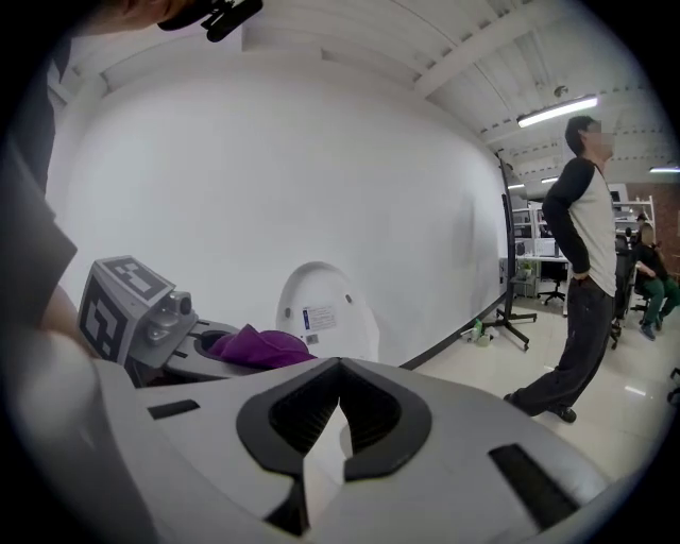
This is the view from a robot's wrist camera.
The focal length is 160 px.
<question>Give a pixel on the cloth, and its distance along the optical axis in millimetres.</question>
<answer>(259, 346), 122 mm</answer>
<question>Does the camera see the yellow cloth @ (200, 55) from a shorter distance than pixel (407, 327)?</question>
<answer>I can't tell, because I don't see any yellow cloth.</answer>
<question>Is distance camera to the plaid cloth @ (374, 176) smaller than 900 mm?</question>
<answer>I can't see the plaid cloth here.</answer>
